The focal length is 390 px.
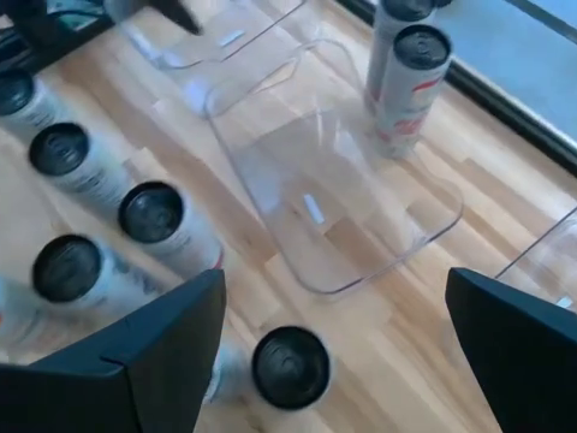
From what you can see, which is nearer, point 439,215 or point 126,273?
point 126,273

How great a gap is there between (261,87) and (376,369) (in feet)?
1.280

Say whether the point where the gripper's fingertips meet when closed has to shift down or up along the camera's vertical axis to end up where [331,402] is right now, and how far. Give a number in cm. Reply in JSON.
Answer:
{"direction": "down", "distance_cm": 16.8}

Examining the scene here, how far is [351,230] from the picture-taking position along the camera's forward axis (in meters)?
0.454

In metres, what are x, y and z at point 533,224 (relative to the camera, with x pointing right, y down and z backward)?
(0.284, 0.009, -0.439)

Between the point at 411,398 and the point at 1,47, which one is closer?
the point at 411,398

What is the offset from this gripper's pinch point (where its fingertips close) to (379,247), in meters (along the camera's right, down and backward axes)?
(0.090, 0.017, -0.335)

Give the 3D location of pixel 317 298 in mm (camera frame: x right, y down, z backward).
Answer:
(33, 90, -427)

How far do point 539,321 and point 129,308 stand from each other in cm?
34.5

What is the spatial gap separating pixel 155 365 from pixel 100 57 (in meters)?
0.636

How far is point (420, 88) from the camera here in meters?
0.363

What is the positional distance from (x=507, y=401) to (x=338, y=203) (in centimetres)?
39.4

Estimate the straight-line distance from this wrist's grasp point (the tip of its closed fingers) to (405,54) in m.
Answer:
0.309

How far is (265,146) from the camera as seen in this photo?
0.507m

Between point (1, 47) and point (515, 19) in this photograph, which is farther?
point (515, 19)

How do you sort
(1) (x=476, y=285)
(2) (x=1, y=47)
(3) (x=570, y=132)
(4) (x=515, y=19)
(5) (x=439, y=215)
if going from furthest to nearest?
(4) (x=515, y=19), (3) (x=570, y=132), (2) (x=1, y=47), (5) (x=439, y=215), (1) (x=476, y=285)

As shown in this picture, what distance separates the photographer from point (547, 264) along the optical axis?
0.420m

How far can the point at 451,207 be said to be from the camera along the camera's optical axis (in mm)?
455

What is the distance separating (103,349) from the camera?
0.063 meters

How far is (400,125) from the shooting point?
1.375ft

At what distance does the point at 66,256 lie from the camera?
30.1 centimetres

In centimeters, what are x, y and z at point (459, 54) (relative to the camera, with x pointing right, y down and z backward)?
(73.1, -68.9, -162.2)

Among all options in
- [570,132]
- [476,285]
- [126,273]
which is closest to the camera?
[476,285]

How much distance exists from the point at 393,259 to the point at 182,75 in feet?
1.279

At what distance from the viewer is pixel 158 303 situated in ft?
0.268

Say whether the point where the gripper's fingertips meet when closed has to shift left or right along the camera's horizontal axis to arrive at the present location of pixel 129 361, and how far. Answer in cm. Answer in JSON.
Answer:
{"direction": "left", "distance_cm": 3.9}

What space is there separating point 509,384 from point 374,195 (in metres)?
0.400
